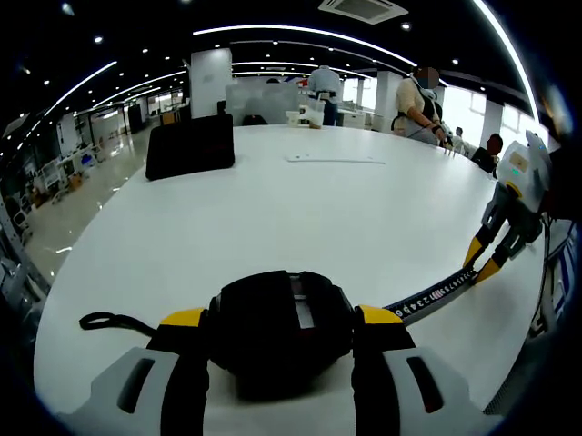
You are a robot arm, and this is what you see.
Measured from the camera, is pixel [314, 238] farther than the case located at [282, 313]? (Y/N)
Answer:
Y
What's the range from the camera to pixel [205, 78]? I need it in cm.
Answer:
About 304.5cm
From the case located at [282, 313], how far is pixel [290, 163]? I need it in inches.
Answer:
About 16.3in
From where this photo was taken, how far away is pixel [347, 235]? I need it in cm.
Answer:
About 24.8cm
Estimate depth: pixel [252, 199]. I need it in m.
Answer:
About 0.310m
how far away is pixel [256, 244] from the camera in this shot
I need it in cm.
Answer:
About 22.7cm
